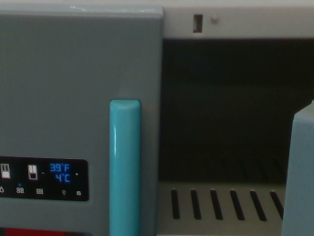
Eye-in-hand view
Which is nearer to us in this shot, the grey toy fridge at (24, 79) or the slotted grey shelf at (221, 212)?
The grey toy fridge
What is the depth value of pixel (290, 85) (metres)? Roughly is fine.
Around 0.55 metres
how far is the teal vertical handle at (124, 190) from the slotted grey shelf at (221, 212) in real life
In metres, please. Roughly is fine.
Around 0.14 metres
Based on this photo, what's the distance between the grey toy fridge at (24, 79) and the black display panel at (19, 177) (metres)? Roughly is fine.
Around 0.06 metres
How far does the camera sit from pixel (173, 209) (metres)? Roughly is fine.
Around 0.42 metres
